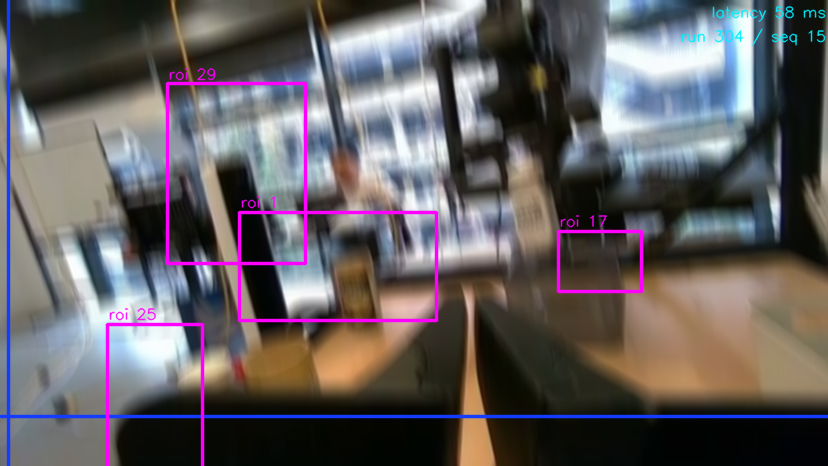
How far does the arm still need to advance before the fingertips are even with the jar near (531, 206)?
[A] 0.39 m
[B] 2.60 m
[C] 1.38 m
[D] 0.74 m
[A] 0.39 m

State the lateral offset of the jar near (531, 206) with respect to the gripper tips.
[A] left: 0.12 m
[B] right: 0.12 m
[B] right: 0.12 m

